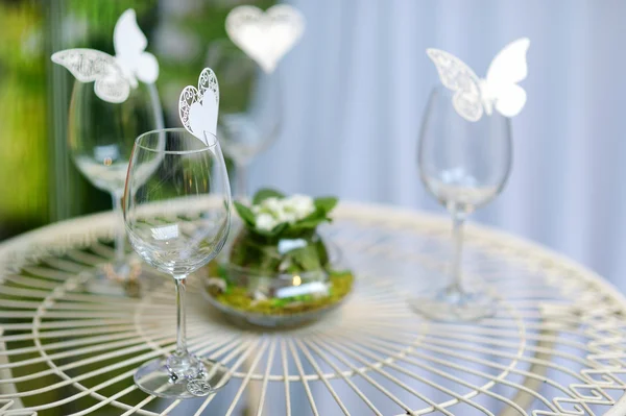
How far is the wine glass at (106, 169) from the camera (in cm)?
99.4
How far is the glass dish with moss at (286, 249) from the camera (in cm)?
90.1
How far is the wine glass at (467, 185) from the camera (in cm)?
93.9
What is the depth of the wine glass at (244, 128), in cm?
125.5
